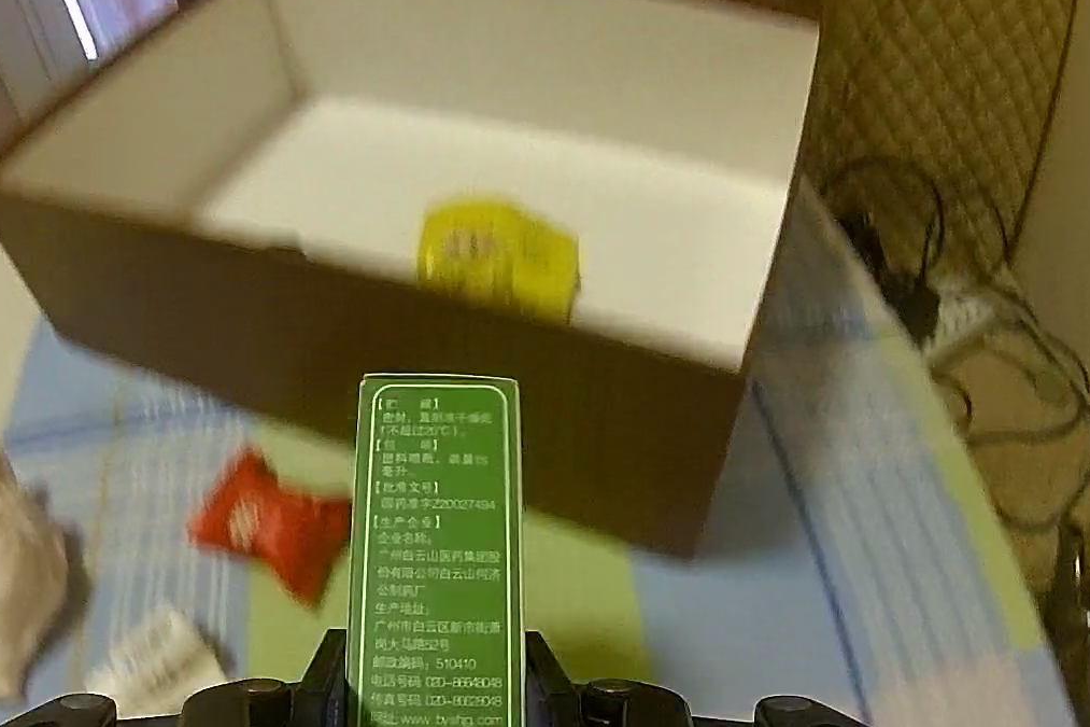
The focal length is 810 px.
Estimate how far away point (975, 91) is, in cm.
61.1
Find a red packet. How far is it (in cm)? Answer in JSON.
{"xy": [299, 531], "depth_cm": 30.2}
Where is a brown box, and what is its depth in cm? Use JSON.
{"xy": [179, 229], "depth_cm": 25.9}
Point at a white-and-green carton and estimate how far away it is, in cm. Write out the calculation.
Pixel: (436, 560)
Edge pixels: (350, 624), (521, 624)
Span in pixels = 521 - 350 = 171 px
Actual span ~ 2.6 cm
Depth = focal length * actual span / span in pixels = 810 * 2.6 / 171 = 12.3 cm
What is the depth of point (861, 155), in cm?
68.5
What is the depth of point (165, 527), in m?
0.334
